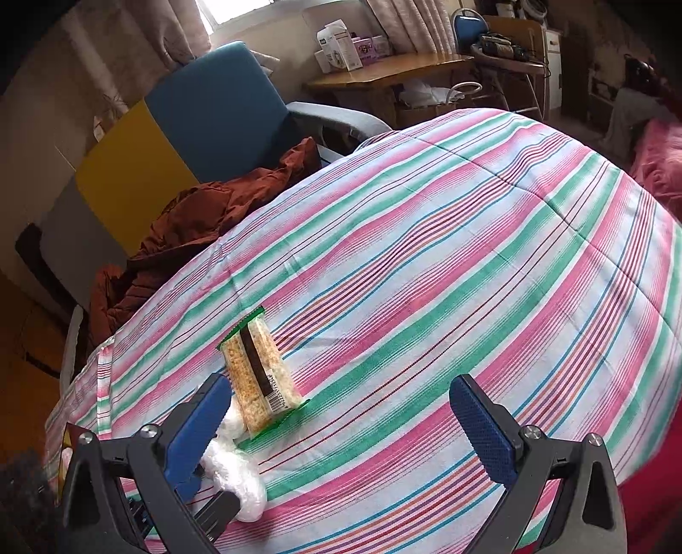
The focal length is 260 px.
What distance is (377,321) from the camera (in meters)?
0.208

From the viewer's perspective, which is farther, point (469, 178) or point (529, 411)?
point (469, 178)

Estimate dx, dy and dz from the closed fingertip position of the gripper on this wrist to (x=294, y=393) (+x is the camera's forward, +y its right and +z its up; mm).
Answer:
(57, -35, -35)

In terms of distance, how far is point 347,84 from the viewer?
625 millimetres

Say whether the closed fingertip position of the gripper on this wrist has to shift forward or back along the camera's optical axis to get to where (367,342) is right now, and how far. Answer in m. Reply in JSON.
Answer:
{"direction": "forward", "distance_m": 0.072}

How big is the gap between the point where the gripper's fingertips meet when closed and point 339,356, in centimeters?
7.5

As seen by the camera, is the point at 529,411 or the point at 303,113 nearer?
the point at 529,411

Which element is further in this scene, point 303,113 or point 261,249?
point 303,113

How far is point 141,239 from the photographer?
28.32 inches

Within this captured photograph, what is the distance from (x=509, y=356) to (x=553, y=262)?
0.341 ft

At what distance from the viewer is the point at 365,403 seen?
177mm

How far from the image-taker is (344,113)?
20.43 inches

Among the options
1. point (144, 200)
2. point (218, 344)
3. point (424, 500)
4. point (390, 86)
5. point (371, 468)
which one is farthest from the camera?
point (144, 200)

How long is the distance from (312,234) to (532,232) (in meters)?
0.237

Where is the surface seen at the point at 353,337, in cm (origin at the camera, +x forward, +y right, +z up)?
(20.9, 1.1, -3.1)

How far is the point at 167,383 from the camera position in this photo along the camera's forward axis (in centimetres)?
25.1

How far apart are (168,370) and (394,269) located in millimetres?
282

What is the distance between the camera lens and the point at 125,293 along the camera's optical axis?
421 millimetres

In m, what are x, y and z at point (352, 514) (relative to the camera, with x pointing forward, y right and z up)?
(0.134, 0.009, -0.147)

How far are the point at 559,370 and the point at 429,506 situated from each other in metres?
0.130

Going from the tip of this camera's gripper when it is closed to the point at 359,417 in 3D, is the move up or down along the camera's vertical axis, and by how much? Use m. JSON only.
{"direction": "down", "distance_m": 0.049}

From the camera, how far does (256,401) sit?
0.188 meters

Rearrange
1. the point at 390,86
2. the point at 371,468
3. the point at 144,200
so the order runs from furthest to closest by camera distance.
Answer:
the point at 144,200, the point at 390,86, the point at 371,468

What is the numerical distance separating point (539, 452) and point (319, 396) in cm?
16.3

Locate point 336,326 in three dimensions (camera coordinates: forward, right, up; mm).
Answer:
(221, -2, -24)

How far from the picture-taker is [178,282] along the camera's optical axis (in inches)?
13.57

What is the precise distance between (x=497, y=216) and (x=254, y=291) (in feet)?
0.880
